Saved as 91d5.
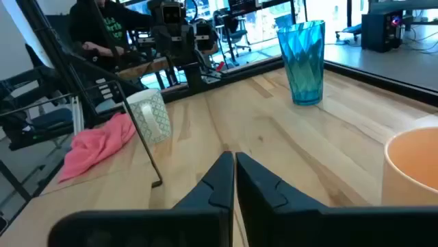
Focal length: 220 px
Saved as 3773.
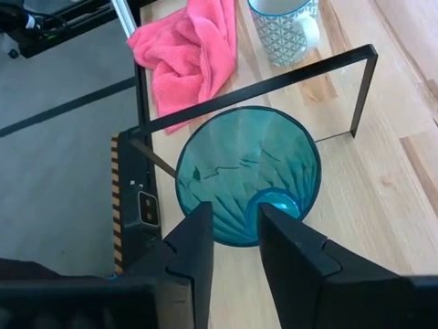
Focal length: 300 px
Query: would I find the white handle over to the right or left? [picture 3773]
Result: right
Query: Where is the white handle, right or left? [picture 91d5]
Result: left
